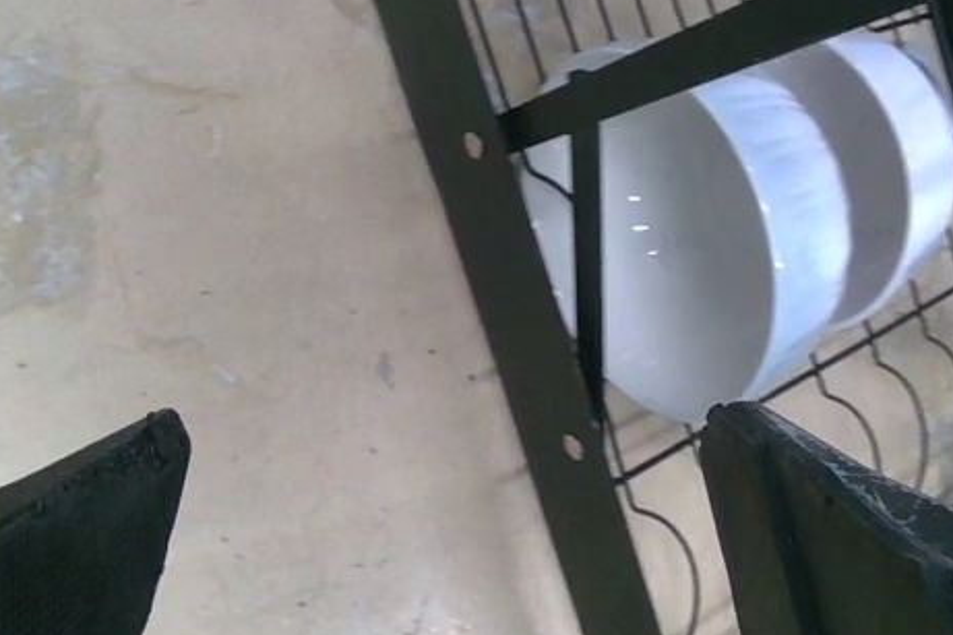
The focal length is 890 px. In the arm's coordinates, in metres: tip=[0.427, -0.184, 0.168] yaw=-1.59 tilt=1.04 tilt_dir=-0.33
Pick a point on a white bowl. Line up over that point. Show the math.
White bowl: pixel (722, 172)
Going straight down, the gripper lands at: (258, 409)
Offset right in the image ~ 0.090 m
Offset up in the image ~ 0.062 m
Image right, in the arm's axes = (cos(yaw), sin(yaw)) = (cos(-1.59), sin(-1.59)) = (-0.019, -1.000)
Image up, in the arm's axes = (-sin(yaw), cos(yaw)) = (1.000, -0.019)
Move = offset right * image right + offset up * image up = 0.090 * (-0.019, -1.000) + 0.062 * (1.000, -0.019) = (0.060, -0.091) m
Goal = tip + move = (0.427, -0.184) + (0.060, -0.091) = (0.487, -0.275) m
Distance to move = sqrt(0.060**2 + (-0.091)**2) = 0.109 m
Lined up already (within 0.02 m)? 0.109 >= 0.02, so no
